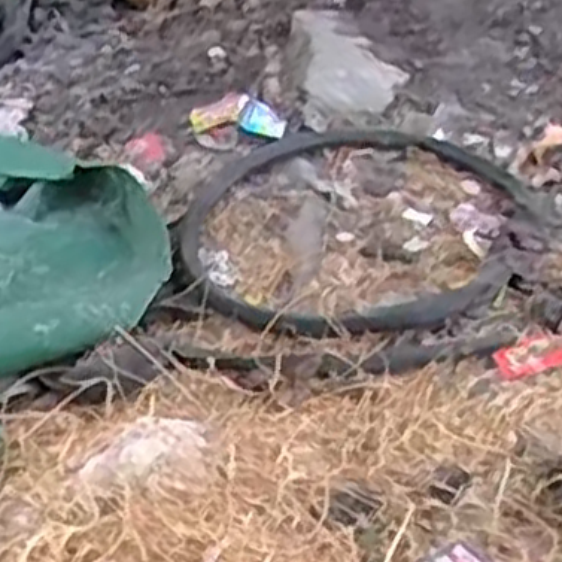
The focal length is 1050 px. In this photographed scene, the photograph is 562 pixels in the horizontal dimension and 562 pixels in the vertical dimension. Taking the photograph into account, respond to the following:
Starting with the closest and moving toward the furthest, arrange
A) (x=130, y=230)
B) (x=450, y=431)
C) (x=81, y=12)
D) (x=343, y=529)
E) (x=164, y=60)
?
1. (x=343, y=529)
2. (x=450, y=431)
3. (x=130, y=230)
4. (x=164, y=60)
5. (x=81, y=12)

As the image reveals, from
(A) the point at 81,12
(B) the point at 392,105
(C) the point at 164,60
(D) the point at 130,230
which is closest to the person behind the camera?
(D) the point at 130,230

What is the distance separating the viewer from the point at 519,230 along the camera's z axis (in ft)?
4.97

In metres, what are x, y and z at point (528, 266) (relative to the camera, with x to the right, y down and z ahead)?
(0.349, -0.021, 1.481)

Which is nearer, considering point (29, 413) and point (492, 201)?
point (29, 413)

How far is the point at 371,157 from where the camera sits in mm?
1756

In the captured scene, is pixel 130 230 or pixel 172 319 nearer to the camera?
pixel 172 319

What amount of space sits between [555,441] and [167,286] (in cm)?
57.1

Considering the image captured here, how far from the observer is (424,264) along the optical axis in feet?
4.90

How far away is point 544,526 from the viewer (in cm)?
102.3

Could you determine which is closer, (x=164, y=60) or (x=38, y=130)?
(x=38, y=130)

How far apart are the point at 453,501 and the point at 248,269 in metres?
0.55

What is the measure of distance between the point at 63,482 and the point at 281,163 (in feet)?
2.69

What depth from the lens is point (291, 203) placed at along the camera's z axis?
5.388 ft

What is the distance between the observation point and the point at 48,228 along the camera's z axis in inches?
61.80

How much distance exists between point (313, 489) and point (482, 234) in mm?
639

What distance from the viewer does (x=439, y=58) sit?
2173 mm

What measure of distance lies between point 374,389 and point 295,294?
234 millimetres

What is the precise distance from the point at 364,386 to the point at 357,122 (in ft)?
2.35

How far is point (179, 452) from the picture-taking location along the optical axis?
3.565 ft

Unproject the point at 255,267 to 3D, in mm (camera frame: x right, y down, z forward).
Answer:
(-36, -19, 1500)

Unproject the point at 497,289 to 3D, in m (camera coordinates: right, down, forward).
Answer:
(0.291, 0.012, 1.414)

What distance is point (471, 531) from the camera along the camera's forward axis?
3.391 ft
